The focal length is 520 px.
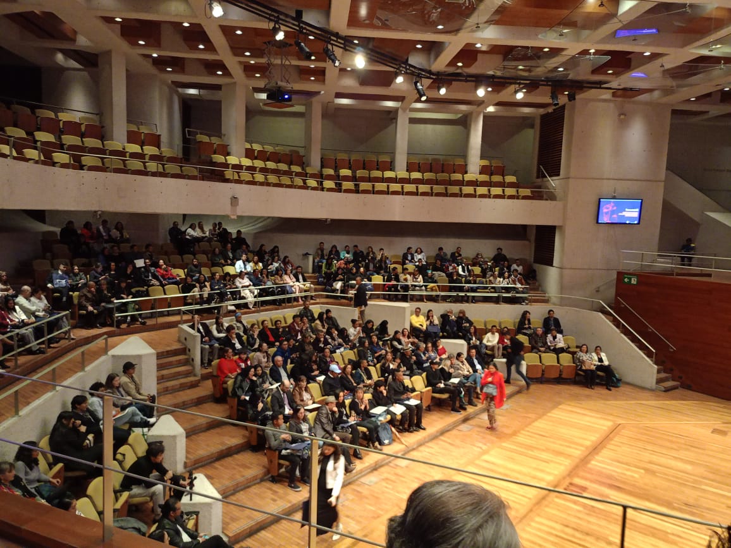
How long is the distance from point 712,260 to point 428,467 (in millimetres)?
14182

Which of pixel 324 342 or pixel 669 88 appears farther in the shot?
pixel 669 88

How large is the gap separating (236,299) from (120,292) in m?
2.67

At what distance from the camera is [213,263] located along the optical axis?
12844 mm

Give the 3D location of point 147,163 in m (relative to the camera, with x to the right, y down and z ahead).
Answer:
(-5.08, -2.58, 12.05)

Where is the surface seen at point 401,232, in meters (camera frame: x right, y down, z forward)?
(1.31, -1.48, 18.56)

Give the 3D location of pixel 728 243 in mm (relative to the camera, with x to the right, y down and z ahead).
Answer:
(11295, -963, 16078)

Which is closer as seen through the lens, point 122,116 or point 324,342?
point 324,342

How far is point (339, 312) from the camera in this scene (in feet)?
43.7

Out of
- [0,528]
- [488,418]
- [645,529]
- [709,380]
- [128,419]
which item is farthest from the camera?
[709,380]

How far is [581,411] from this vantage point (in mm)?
10172

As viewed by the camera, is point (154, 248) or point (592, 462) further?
point (154, 248)

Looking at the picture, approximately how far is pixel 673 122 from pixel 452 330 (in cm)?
1234

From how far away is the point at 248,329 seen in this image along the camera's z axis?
10.1 m

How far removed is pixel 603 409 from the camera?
1041cm

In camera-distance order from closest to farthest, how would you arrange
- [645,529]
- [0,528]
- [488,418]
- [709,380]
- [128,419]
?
[0,528] < [645,529] < [128,419] < [488,418] < [709,380]

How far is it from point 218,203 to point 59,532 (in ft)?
38.0

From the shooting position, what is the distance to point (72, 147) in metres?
11.0

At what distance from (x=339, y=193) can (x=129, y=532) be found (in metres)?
13.7

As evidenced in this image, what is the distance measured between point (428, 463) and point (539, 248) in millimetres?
17291

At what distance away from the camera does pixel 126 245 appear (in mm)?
11914

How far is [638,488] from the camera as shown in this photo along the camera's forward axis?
7008mm

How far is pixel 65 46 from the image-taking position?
12539 mm
